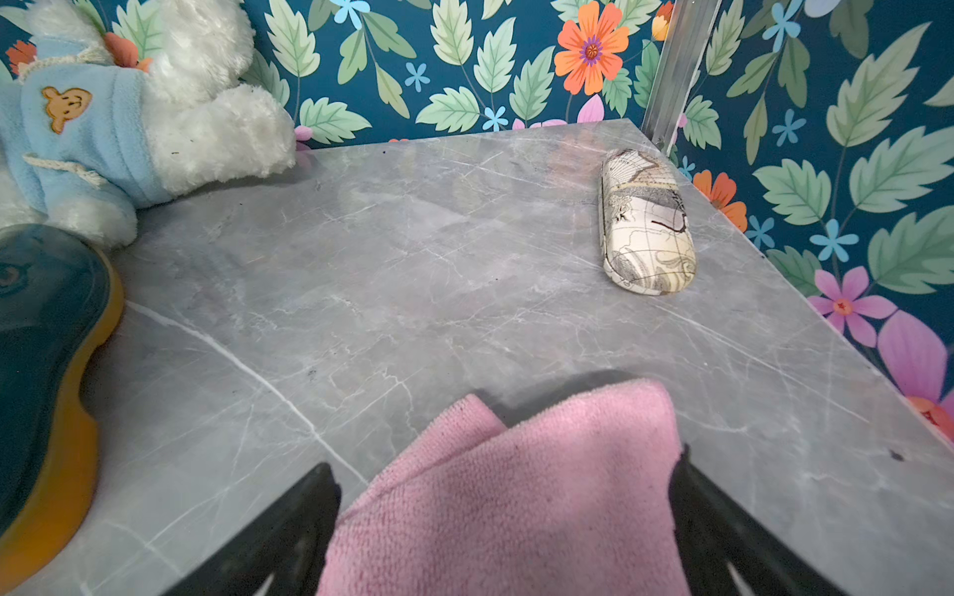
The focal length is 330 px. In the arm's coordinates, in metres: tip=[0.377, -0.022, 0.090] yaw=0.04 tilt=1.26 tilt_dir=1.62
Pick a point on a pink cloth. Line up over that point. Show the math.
Pink cloth: pixel (528, 510)
Where the gripper would land: (495, 523)
Error right in the image ≈ 0.012 m
Error up in the image ≈ 0.005 m
Image right, in the arm's axes = (cos(yaw), sin(yaw)) = (cos(0.04), sin(0.04)) = (0.999, 0.040)
Image up, in the arm's axes = (-sin(yaw), cos(yaw)) = (-0.040, 0.999)
Move = error right × image right + error up × image up = 0.012 × (0.999, 0.040) + 0.005 × (-0.040, 0.999) = (0.012, 0.005) m
New position = tip + move = (0.377, -0.022) + (0.012, 0.005) = (0.389, -0.017) m
Distance to move = √(0.012² + 0.005²) = 0.013 m
Lined up already (within 0.02 m)? 0.013 < 0.02, so yes
